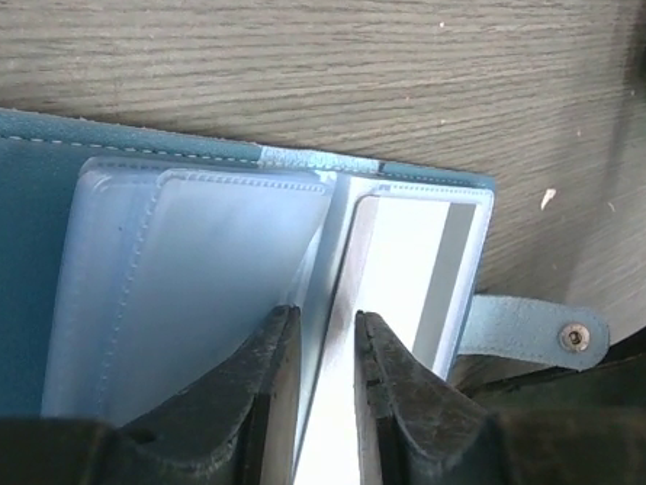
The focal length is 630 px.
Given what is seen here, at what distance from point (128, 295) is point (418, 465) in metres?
0.079

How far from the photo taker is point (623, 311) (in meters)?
0.335

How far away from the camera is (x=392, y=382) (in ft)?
0.309

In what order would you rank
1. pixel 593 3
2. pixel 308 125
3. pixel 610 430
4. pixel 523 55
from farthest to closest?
pixel 593 3
pixel 523 55
pixel 308 125
pixel 610 430

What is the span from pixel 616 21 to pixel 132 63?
0.625 feet

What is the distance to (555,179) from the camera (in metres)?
0.232

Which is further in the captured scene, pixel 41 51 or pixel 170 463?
pixel 41 51

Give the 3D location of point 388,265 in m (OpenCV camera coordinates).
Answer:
(0.017, 0.006, 0.160)

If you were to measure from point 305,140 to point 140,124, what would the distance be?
1.60 inches

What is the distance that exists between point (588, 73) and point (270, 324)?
0.164 meters

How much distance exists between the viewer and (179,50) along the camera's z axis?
11.4 cm

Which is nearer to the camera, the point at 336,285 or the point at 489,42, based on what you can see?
the point at 336,285

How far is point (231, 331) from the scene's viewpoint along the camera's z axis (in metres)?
0.128

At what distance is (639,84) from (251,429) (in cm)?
24.8

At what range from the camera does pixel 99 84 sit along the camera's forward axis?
0.345 ft

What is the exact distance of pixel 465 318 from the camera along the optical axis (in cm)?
19.5

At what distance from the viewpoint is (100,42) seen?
0.103 metres

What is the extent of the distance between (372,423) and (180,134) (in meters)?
0.064

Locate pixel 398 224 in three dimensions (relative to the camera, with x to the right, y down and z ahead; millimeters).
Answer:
(19, -5, 157)

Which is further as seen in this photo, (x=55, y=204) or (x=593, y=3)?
(x=593, y=3)

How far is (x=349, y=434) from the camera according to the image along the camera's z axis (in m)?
0.170

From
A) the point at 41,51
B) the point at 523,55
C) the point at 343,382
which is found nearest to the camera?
the point at 41,51

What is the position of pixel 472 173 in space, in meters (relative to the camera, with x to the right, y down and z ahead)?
(0.046, -0.021, 0.191)
